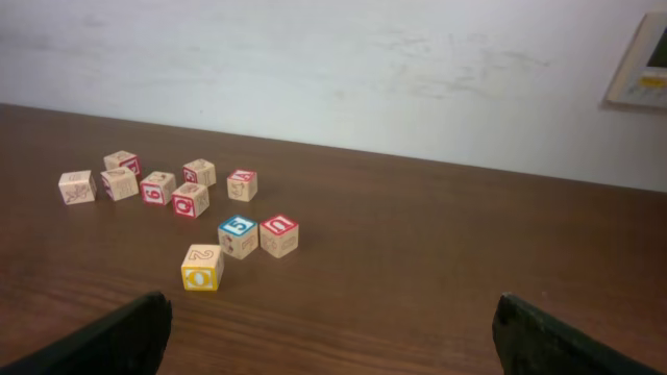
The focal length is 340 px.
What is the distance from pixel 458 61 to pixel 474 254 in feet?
1.03

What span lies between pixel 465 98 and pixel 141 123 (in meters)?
0.61

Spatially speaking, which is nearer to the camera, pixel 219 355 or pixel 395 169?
pixel 219 355

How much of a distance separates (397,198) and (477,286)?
17.6 cm

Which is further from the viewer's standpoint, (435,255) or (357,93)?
(357,93)

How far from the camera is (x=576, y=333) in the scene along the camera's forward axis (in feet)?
0.23

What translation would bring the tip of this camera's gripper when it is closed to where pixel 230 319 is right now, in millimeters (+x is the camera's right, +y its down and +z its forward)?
(-85, 80, 195)

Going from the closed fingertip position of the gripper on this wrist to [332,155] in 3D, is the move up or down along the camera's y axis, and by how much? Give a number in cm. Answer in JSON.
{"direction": "up", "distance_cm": 8.9}

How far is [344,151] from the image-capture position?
626 mm

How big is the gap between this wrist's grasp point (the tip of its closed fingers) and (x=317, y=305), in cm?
22.9

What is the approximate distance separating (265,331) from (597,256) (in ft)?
1.33

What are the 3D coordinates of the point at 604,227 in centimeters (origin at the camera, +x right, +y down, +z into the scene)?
(38.7, 5.8, 47.2)

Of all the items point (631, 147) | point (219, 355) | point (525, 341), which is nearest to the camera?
point (525, 341)

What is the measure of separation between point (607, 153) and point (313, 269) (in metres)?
0.55

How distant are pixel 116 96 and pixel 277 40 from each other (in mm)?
354

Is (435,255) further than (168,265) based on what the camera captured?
Yes

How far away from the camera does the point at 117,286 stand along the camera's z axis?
1.013ft

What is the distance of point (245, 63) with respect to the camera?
59.1 cm

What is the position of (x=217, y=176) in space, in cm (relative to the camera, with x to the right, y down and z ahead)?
(-16.8, -1.4, 50.2)

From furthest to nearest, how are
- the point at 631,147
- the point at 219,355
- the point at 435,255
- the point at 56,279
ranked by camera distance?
the point at 631,147, the point at 435,255, the point at 56,279, the point at 219,355

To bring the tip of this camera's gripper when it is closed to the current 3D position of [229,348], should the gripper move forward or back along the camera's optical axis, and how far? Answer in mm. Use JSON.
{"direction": "forward", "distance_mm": 172}

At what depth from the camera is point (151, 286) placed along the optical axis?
31.3 cm

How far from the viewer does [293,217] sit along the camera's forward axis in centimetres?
43.0

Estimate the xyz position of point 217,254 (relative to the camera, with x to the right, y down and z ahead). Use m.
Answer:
(-0.105, 0.064, 0.314)

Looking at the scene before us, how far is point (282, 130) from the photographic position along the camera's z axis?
0.64m

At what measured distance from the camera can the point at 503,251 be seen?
404mm

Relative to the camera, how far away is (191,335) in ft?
0.90
